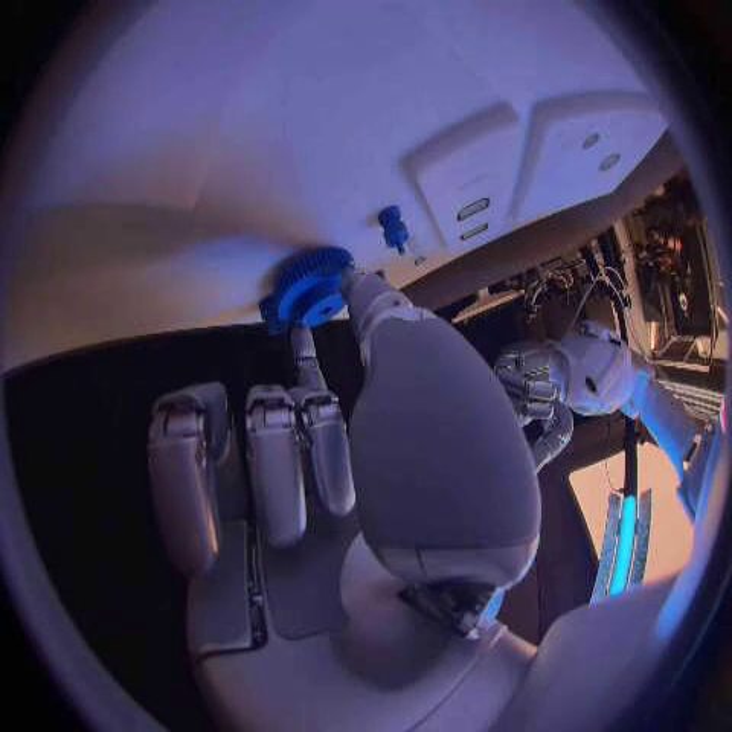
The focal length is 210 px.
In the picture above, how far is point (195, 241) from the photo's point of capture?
0.214ft

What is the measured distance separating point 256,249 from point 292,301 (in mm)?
36

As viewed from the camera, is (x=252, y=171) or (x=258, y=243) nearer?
(x=252, y=171)

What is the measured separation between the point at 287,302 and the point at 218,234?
0.185 feet

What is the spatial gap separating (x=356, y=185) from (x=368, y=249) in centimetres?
6.0

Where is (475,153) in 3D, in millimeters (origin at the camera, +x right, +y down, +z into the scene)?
(49, -72, 62)

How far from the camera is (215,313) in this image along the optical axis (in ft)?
0.42

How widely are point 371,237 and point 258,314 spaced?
107mm

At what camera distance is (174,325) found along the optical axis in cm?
11.1

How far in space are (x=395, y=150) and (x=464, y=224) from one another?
0.278 ft

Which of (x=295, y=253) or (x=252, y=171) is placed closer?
(x=252, y=171)

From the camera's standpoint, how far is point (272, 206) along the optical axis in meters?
0.07

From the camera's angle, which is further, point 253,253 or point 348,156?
point 253,253

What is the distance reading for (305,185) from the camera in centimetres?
6.8

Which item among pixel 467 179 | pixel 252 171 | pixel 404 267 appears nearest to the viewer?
pixel 252 171

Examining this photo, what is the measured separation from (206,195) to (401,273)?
18.8 cm

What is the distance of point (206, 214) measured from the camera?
5.7cm

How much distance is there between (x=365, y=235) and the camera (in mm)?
120

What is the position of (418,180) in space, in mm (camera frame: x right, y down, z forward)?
(26, -65, 75)

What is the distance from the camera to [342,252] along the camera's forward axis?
0.12 meters

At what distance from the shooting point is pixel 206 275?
0.287 feet

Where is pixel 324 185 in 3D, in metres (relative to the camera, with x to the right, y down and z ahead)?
(-0.015, -0.059, 0.072)

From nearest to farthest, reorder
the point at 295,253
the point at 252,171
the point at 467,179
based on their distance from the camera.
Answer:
the point at 252,171 → the point at 467,179 → the point at 295,253
